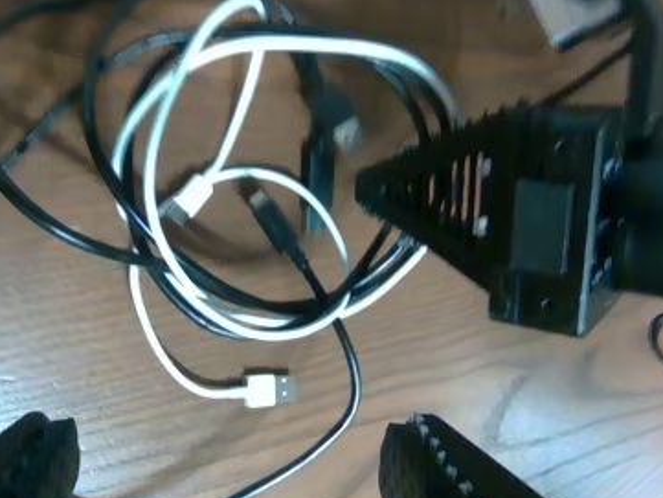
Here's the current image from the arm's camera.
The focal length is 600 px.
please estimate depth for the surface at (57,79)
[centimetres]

21.2 cm.

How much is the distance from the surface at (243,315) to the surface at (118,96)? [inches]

4.2 in.

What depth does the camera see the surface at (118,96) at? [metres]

0.227 m.

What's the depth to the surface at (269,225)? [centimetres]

27.1 cm.

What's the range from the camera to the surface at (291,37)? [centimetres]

25.9 cm.

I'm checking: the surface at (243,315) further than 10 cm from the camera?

Yes.

